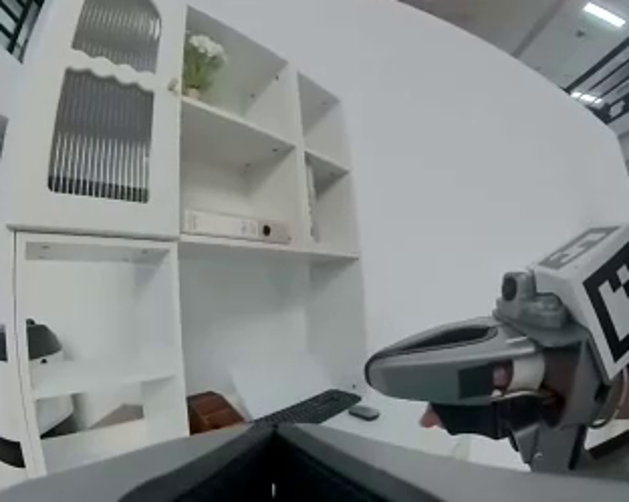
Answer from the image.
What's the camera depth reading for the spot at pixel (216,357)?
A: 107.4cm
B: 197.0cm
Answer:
A
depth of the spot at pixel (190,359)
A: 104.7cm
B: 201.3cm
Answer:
A
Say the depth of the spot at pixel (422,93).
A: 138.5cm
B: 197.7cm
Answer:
A
